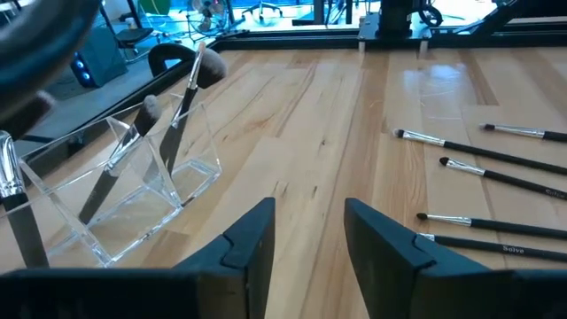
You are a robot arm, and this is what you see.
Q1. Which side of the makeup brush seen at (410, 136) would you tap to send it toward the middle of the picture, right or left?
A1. right

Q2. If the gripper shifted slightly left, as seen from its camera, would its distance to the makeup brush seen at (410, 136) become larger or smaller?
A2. larger

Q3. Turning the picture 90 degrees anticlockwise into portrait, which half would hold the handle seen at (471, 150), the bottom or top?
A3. top

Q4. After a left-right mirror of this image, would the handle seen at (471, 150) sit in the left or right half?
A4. left

